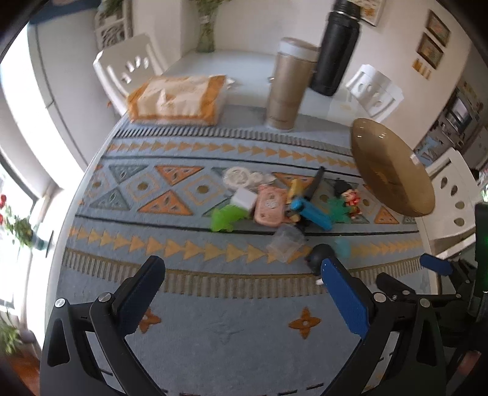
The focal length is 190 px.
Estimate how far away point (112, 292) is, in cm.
18.0
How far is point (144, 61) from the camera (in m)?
0.525
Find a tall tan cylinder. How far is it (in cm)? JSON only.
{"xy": [297, 55], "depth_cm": 22.4}
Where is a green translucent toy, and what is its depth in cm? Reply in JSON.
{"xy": [222, 217], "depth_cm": 23.5}
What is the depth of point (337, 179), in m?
0.297
